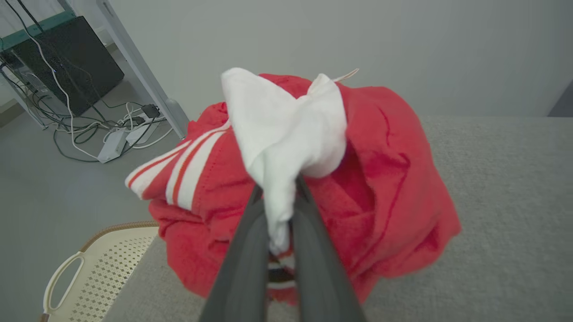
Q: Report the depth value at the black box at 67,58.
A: 1191 mm
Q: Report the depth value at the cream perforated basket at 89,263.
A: 462 mm
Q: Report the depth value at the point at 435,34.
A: 384 mm
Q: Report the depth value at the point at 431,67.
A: 427 mm
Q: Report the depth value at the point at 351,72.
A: 454 mm
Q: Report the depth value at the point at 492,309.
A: 103 mm
